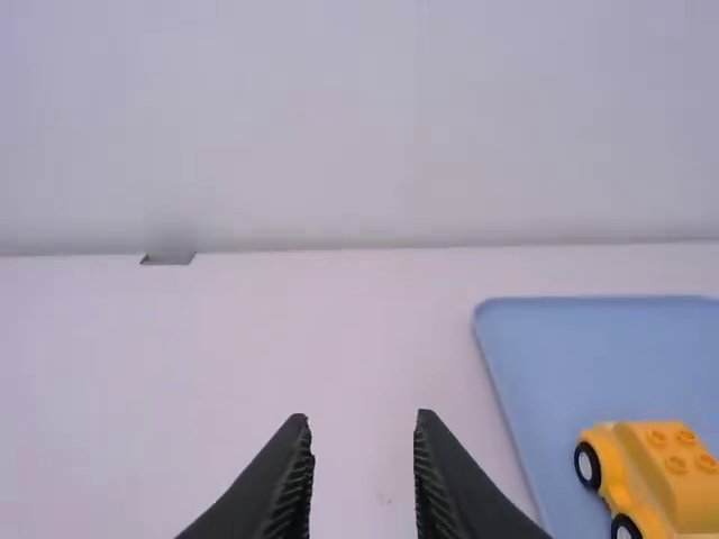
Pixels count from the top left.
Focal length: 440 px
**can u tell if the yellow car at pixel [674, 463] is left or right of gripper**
right

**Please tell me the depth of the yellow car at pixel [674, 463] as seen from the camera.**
~24.0 centimeters

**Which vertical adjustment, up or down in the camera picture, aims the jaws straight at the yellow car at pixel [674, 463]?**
down

